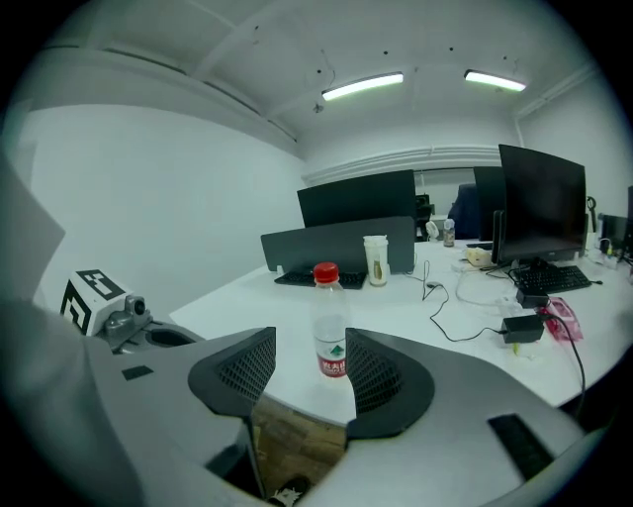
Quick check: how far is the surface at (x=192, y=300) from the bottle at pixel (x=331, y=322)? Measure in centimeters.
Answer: Approximately 154.8 centimetres
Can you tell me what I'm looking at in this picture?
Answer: It's a fisheye view of an office with white desks, monitors, keyboards and cables, where a two-jawed gripper faces a clear plastic bottle.
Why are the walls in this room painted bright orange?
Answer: They aren't orange; they're white.
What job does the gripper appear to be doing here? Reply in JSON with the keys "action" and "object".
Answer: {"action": "reaching to grasp", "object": "clear plastic bottle"}
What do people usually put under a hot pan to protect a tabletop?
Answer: A trivet or heatproof mat.
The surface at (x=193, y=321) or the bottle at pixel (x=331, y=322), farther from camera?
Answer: The surface at (x=193, y=321)
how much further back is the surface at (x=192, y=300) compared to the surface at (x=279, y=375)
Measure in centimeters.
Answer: Approximately 86.4 centimetres
